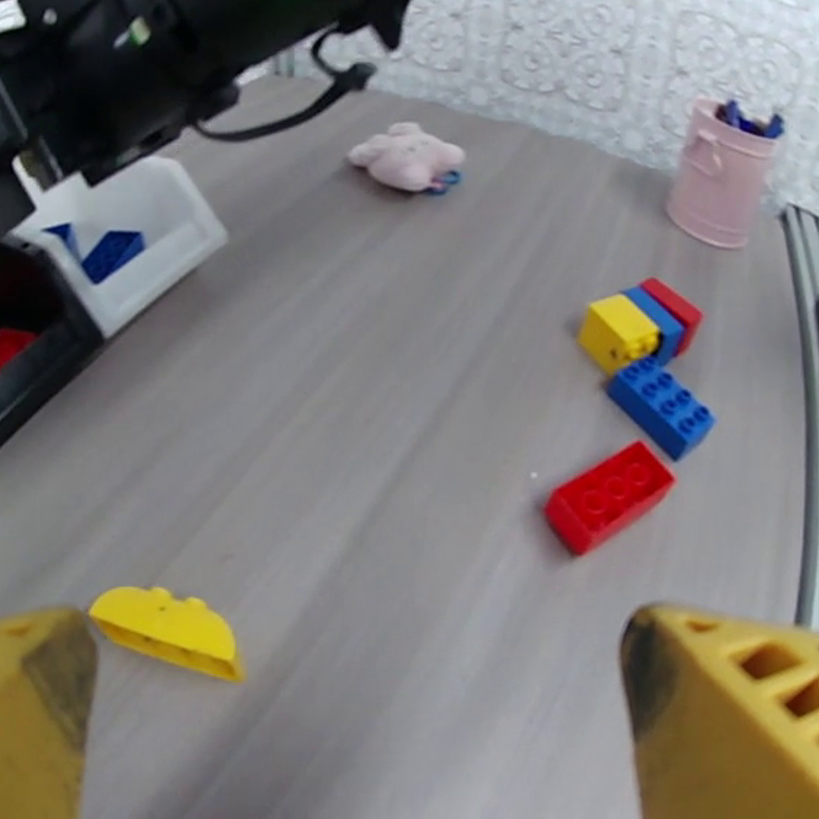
The way the loose legos must go, vertically in the frame, to land at the yellow lego at (166, 632) is down.
Measured against the loose legos, the yellow lego at (166, 632) falls to the left in the image.
versus the loose legos, the yellow lego at (166, 632) in camera depth: closer
